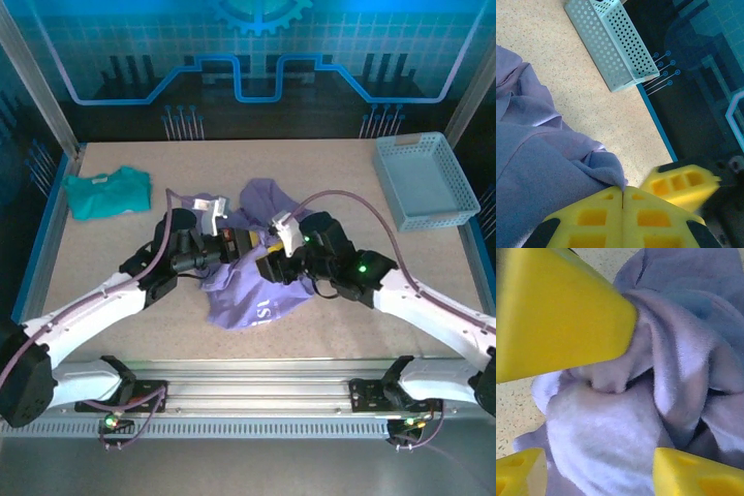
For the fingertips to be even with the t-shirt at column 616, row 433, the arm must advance 0.3 inches.
